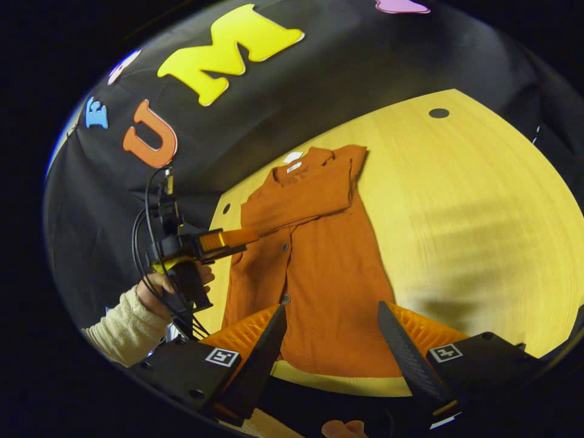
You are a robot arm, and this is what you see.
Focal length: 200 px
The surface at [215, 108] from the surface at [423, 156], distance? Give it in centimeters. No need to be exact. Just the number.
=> 57
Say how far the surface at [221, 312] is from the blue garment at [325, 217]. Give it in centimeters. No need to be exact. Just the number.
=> not in the image
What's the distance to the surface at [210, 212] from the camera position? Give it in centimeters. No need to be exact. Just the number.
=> 100
